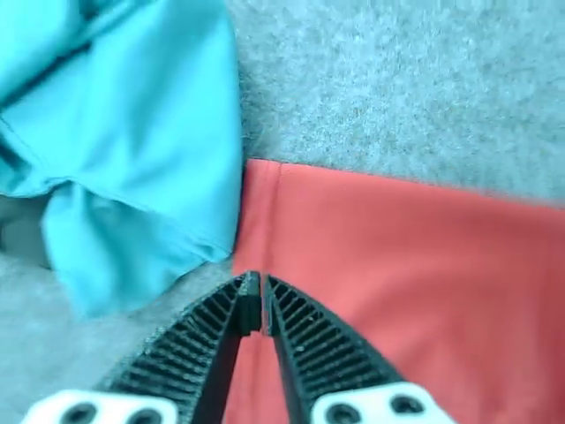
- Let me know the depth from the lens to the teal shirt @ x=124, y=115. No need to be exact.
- approx. 16 cm
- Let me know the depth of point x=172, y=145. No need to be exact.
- approx. 17 cm
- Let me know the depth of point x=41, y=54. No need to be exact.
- approx. 16 cm
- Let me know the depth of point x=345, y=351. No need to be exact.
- approx. 9 cm
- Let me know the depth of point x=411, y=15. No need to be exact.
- approx. 21 cm
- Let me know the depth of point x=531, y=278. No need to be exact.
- approx. 21 cm
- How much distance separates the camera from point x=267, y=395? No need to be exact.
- approx. 21 cm
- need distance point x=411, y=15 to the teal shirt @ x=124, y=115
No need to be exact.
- approx. 16 cm
